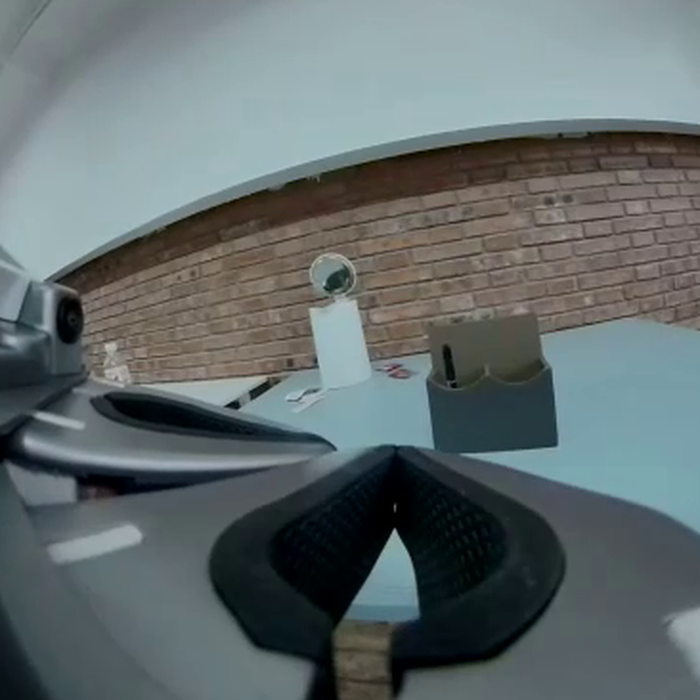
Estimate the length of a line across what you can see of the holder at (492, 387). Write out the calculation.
Real span ≈ 15.6 cm
Edge pixels: (426, 390), (552, 379)
Span in pixels = sqrt((552 - 426)^2 + (390 - 379)^2) = 126 px
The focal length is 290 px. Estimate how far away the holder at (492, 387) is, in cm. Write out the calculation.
Distance = focal length * real span / span in pixels = 290 * 15.6 / 126 = 35.9 cm
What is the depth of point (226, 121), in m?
0.819
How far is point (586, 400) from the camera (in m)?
0.395
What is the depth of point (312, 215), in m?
0.946
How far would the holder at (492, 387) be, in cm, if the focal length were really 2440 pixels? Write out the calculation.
Distance = focal length * real span / span in pixels = 2440 * 15.6 / 126 = 302.1 cm
